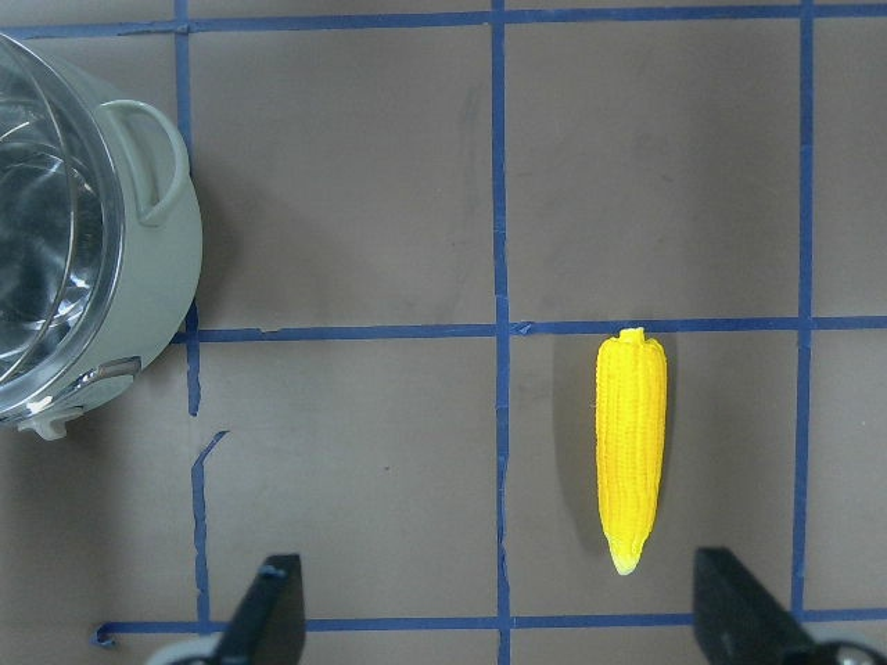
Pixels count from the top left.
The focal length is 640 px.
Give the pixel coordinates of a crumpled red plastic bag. No crumpled red plastic bag in this image.
Where in the image do you see the corn, and how far from the camera (in centimeters)? [629, 445], 46.4 centimetres
